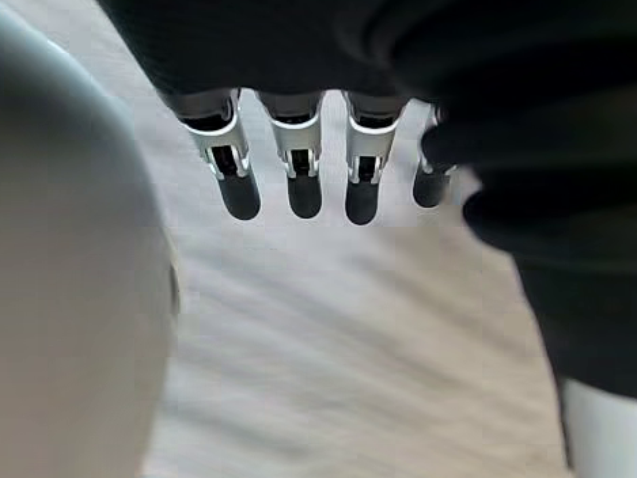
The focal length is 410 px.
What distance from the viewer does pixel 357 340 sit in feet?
1.994

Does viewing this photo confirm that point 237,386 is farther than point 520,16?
Yes

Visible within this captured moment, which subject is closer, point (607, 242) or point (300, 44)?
point (607, 242)

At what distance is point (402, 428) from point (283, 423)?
195 millimetres

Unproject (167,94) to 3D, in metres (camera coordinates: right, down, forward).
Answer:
(-0.037, -0.036, 0.104)

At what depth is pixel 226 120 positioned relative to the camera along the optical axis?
0.471 feet

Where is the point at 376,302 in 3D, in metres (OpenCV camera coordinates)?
(0.090, 0.098, 0.626)

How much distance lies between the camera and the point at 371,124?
13.1cm

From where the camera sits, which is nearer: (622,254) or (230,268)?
(622,254)

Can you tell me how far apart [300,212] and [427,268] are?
50.9 centimetres

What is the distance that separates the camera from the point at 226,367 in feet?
1.771

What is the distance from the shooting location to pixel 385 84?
9.1cm

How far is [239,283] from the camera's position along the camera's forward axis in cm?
55.9

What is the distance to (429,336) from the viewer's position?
649 mm

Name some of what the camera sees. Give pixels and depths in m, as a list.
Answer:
- floor [322, 371]: 0.585 m

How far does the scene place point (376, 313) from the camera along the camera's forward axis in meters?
0.623

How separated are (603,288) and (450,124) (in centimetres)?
3.4
